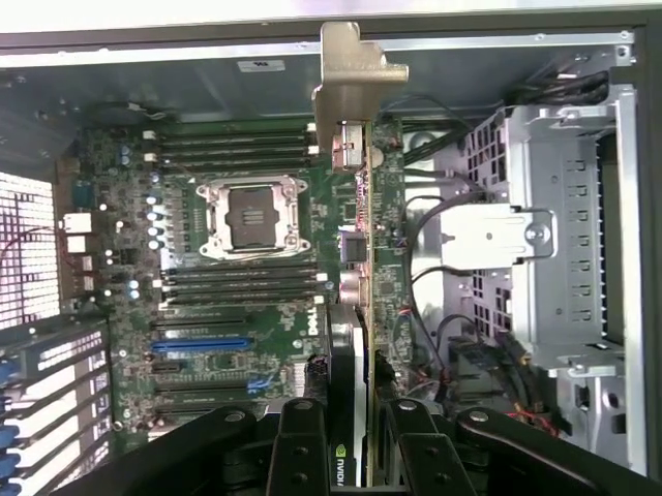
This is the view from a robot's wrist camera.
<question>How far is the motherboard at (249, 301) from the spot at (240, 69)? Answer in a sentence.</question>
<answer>The distance from the motherboard at (249, 301) to the spot at (240, 69) is 201 millimetres.</answer>
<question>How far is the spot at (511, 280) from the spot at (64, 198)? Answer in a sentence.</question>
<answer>The distance from the spot at (511, 280) to the spot at (64, 198) is 381 millimetres.</answer>
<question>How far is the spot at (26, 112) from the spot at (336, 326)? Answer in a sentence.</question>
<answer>The distance from the spot at (26, 112) to the spot at (336, 326) is 279 millimetres.</answer>
